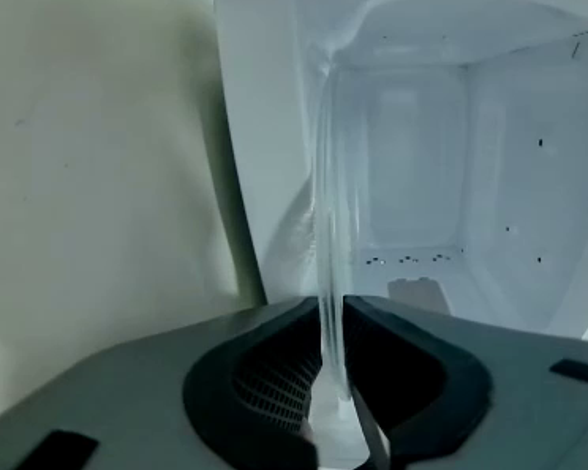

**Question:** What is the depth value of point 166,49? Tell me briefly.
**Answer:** Along the camera's viewing axis, point 166,49 is 68 millimetres out.

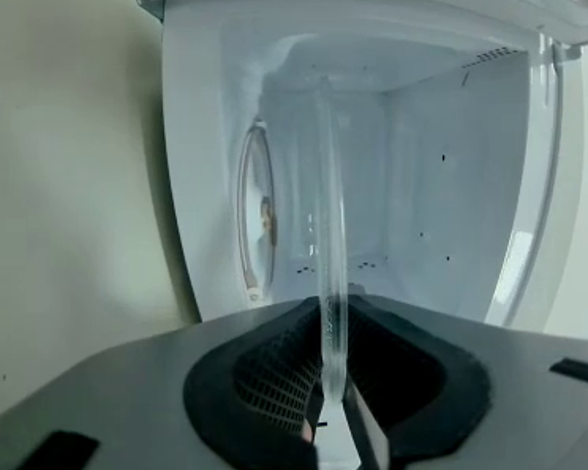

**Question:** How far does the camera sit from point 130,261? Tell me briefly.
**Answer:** The picture puts point 130,261 at a depth of 114 millimetres.

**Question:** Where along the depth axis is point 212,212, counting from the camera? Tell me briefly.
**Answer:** The scene depth at point 212,212 is 119 millimetres.

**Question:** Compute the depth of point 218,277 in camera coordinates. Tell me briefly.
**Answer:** Point 218,277 sits 135 millimetres from the camera.

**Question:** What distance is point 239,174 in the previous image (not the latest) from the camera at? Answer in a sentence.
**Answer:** Relative to the camera, point 239,174 in the previous image (not the latest) sits at a depth of 91 millimetres.

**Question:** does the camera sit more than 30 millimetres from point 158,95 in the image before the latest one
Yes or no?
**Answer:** yes

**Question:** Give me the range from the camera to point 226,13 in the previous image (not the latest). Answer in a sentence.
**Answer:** From the lens, point 226,13 in the previous image (not the latest) is about 59 millimetres away.

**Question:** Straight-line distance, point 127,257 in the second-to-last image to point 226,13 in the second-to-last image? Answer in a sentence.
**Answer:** A straight line from point 127,257 in the second-to-last image to point 226,13 in the second-to-last image would be 87 millimetres long.

